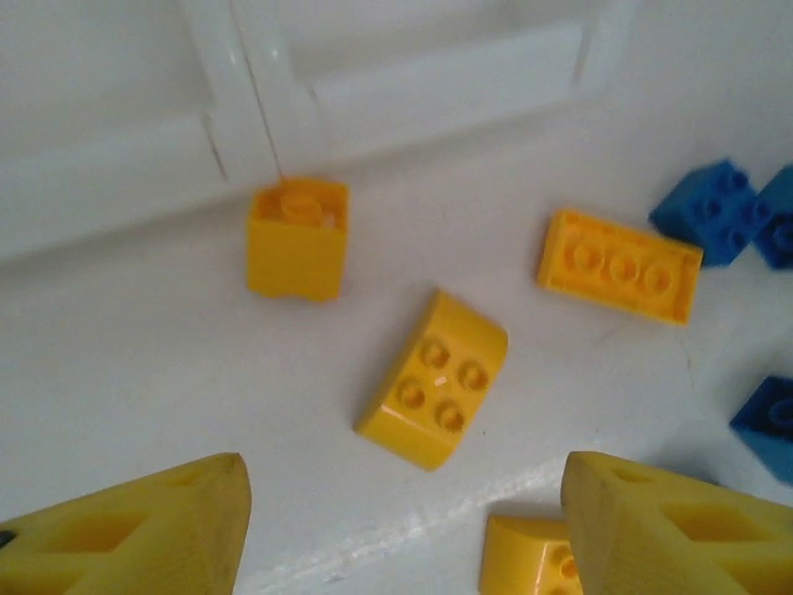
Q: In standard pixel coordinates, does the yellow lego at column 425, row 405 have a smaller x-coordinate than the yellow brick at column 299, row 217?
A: No.
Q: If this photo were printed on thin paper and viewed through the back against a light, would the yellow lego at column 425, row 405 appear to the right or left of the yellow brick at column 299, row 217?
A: Left.
